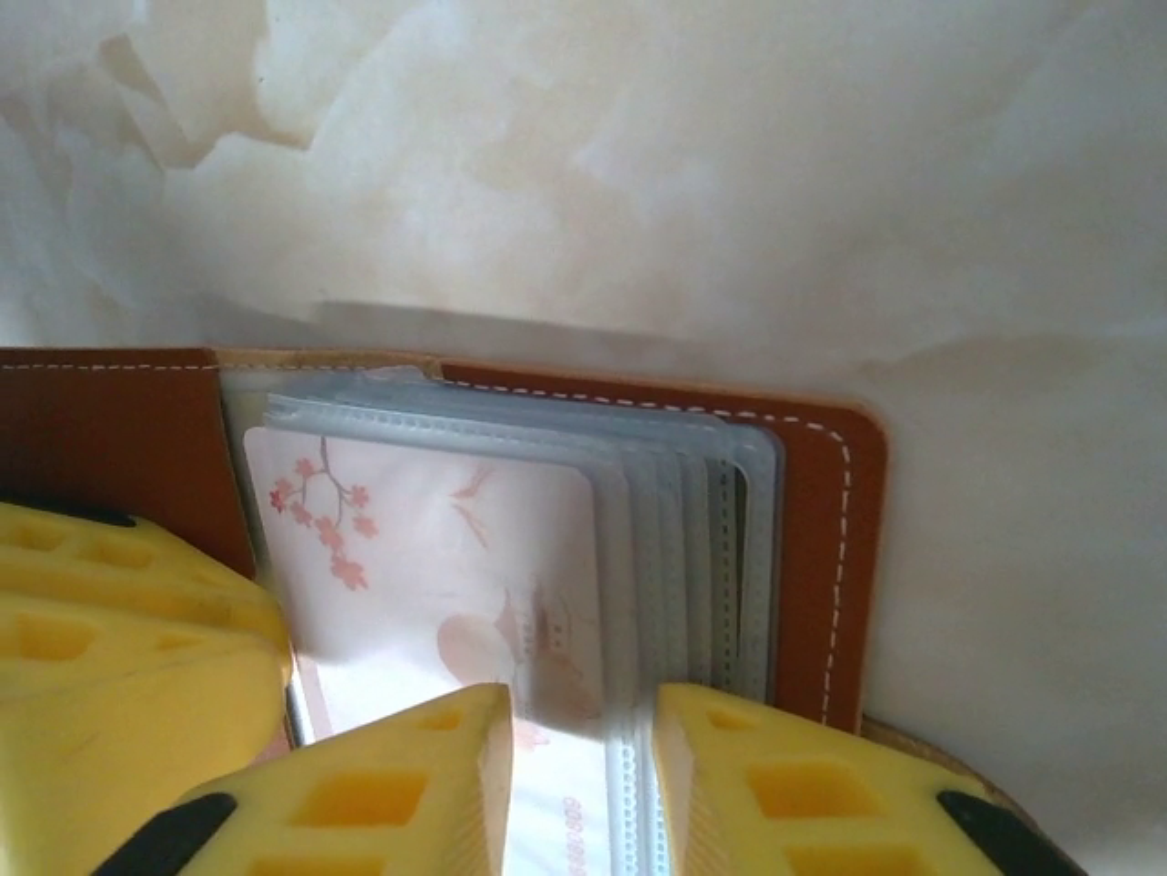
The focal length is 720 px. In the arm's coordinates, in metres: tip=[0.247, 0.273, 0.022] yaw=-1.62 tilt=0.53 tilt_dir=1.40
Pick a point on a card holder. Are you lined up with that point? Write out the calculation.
Card holder: pixel (850, 548)
Going straight down, the gripper lands at: (588, 717)
Offset right in the image ≈ 0.027 m
Offset up in the image ≈ 0.027 m
Image right, in the arm's axes = (cos(yaw), sin(yaw)) = (cos(-1.62), sin(-1.62)) = (-0.049, -0.999)
Image up, in the arm's axes = (-sin(yaw), cos(yaw)) = (0.999, -0.049)
Move = offset right · image right + offset up · image up = 0.027 · (-0.049, -0.999) + 0.027 · (0.999, -0.049) = (0.026, -0.028) m
Target = tip + move = (0.247, 0.273) + (0.026, -0.028) = (0.273, 0.245) m
Length of the move = √(0.026² + (-0.028)²) = 0.038 m
Lined up (within 0.02 m)? 0.038 ≥ 0.02, so no
